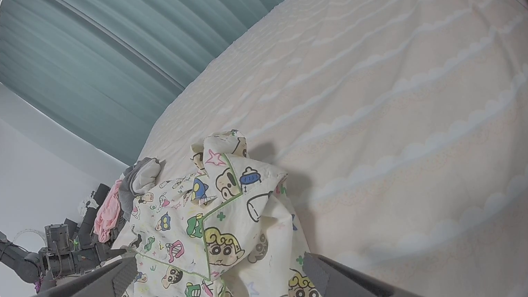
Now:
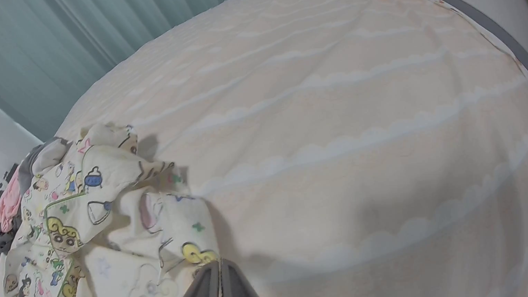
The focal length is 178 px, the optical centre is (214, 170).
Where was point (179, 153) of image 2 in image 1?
[298, 161]
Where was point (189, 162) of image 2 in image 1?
[309, 167]
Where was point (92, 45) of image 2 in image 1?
[158, 73]
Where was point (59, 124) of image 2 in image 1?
[140, 146]
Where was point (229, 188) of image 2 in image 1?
[354, 186]
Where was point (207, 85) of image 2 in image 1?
[302, 96]
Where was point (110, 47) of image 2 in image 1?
[174, 72]
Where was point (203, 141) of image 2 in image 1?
[318, 148]
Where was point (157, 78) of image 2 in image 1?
[244, 94]
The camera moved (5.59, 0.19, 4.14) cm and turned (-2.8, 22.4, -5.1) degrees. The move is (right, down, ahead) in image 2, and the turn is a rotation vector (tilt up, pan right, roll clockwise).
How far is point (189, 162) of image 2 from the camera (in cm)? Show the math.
Same point in image 1: (309, 167)
Lens distortion: too large to triangulate
Estimated depth: about 18.2 cm
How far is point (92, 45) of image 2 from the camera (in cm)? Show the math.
Same point in image 1: (158, 73)
Lens distortion: too large to triangulate
Estimated depth: about 109.3 cm
